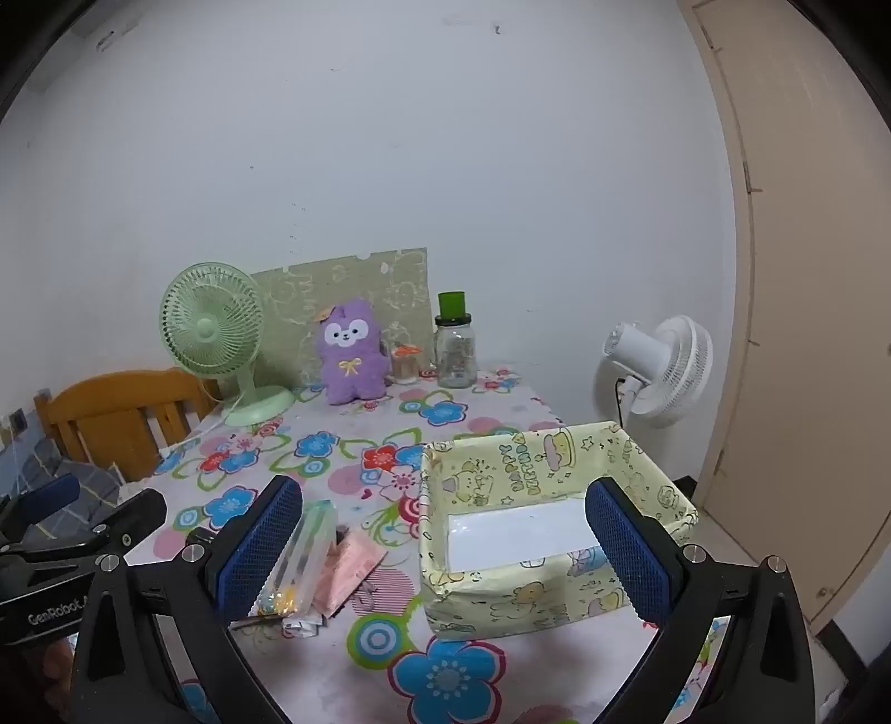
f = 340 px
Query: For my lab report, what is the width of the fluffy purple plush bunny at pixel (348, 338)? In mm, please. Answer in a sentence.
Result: The fluffy purple plush bunny at pixel (348, 338) is roughly 127 millimetres across.
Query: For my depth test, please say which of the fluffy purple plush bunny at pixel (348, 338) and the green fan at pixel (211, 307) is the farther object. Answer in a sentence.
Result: Out of the fluffy purple plush bunny at pixel (348, 338) and the green fan at pixel (211, 307), the one further from the camera is the fluffy purple plush bunny.
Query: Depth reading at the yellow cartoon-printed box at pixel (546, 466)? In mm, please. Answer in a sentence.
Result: The yellow cartoon-printed box at pixel (546, 466) has a depth from the camera of 319 millimetres.
